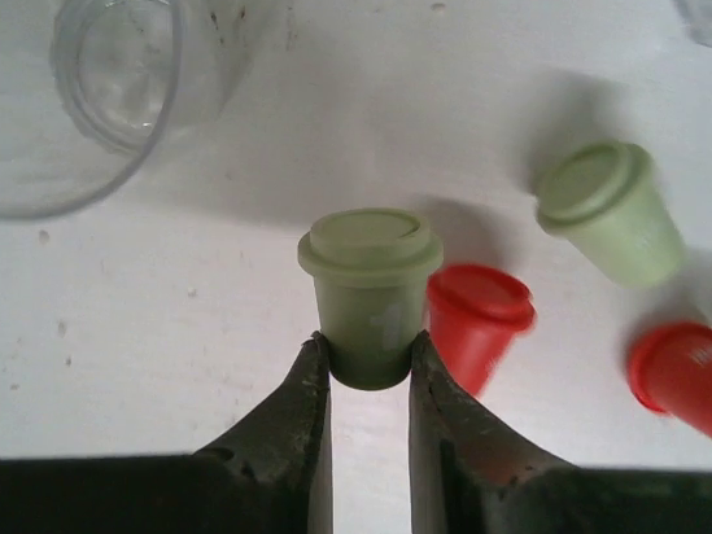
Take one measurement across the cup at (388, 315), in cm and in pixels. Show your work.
Real size ≈ 4.6 cm
Edge pixels: (357, 210), (406, 374)
Apparent size = √((406 - 357)² + (374 - 210)²) = 171 px
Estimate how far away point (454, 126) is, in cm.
16.8
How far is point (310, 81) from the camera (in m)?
0.16
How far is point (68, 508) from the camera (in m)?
0.04
